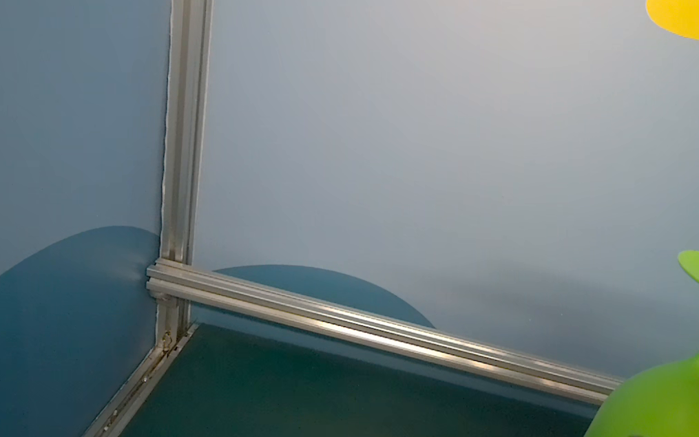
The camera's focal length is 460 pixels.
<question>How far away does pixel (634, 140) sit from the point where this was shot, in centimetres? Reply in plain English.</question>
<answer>Relative to the camera, pixel (634, 140) sits at a depth of 51.0 centimetres.</answer>
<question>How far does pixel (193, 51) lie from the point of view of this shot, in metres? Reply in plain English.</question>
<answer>Relative to the camera, pixel (193, 51) sits at a depth of 0.547 metres.</answer>
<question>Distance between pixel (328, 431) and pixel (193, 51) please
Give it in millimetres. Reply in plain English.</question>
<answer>Going straight from pixel (328, 431) to pixel (193, 51) covers 430 millimetres.</answer>
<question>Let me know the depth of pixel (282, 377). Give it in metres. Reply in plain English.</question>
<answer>Seen from the camera, pixel (282, 377) lies at a depth of 0.574 metres.</answer>
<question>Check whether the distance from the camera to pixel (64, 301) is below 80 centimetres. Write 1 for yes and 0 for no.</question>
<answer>1</answer>
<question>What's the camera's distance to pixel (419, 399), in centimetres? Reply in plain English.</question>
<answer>The camera is separated from pixel (419, 399) by 58.4 centimetres.</answer>
